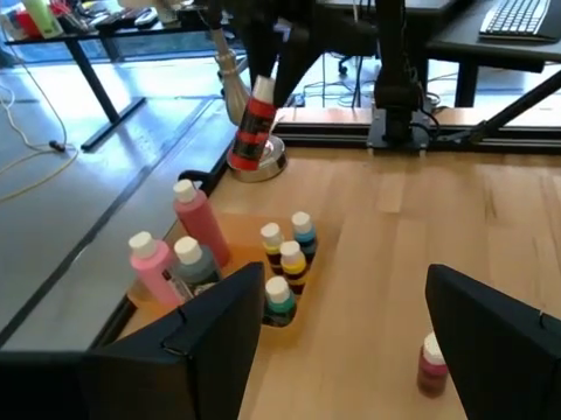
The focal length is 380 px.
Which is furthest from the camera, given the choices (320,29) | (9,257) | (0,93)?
(0,93)

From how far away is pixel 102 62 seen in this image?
4115 mm

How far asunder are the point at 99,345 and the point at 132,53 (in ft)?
12.730

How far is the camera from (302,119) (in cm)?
92.6

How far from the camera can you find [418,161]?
2.451ft

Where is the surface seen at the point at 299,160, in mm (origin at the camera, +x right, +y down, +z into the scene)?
(44, -109, 829)

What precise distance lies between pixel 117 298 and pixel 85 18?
5.514 ft

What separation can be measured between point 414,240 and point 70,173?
2.674m

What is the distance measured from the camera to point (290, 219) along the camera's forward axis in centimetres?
69.3

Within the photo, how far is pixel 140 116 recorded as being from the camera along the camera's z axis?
3.161 m

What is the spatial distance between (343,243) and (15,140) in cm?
346.4

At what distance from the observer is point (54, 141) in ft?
9.841

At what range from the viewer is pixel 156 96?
11.173 feet

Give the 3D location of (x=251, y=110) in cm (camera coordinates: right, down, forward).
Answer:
(-2.9, -10.4, 39.7)

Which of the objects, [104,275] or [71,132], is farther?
[71,132]

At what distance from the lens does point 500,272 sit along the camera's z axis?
20.73 inches

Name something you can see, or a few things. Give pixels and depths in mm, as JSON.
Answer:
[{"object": "tray stand tall pink bottles", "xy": [200, 222], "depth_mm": 573}]

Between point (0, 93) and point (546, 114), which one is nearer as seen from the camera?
point (546, 114)
